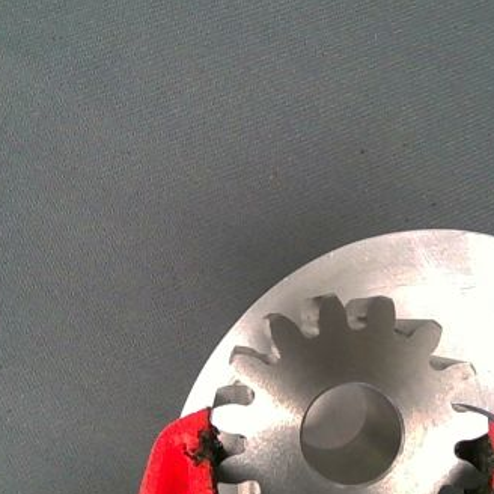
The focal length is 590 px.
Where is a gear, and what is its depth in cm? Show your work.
Location: (303, 422)
Endpoints: (240, 434), (482, 434)
Size in pixels = 482 - 240 = 242 px
Actual size ≈ 3.6 cm
Distance from the camera = focal length · actual size / size in pixels = 590 · 3.6 / 242 = 8.8 cm
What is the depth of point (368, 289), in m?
0.134
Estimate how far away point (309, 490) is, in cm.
8.5
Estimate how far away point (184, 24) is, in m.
0.148
